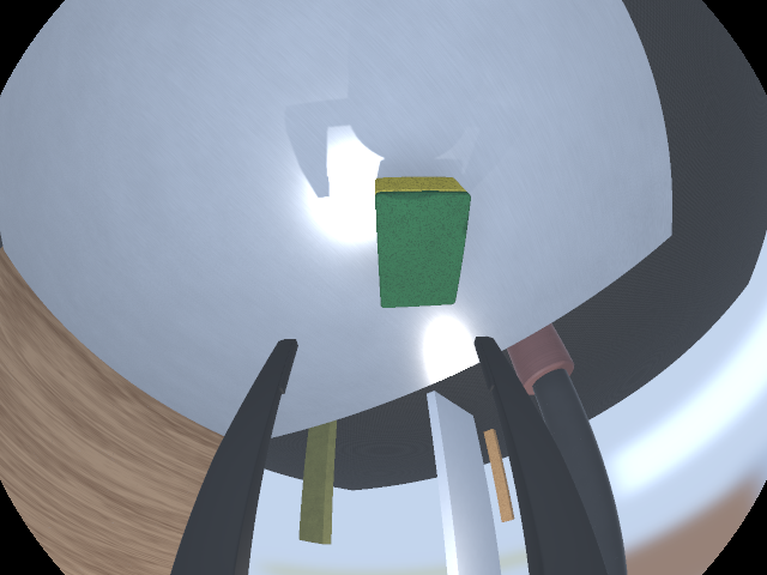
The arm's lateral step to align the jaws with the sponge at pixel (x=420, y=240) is 2.2 cm to the right.
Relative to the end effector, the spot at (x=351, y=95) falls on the left.
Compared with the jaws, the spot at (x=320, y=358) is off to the left.
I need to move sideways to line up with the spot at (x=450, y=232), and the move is 4.0 cm to the right.
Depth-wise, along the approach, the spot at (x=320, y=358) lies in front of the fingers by 11.4 cm.
